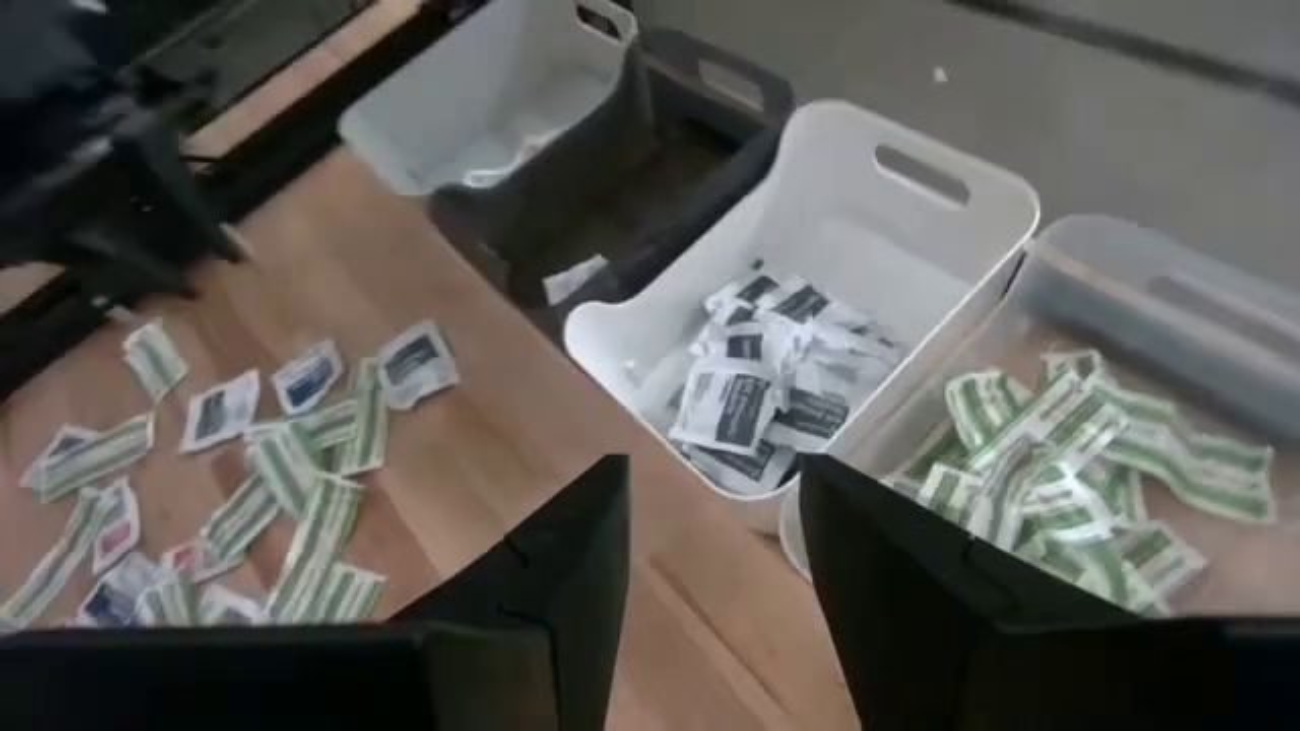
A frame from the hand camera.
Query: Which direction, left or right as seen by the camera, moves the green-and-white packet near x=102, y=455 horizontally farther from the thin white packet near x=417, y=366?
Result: left
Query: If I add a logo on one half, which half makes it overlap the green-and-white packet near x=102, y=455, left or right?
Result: left
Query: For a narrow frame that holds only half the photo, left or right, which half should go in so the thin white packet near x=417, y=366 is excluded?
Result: right
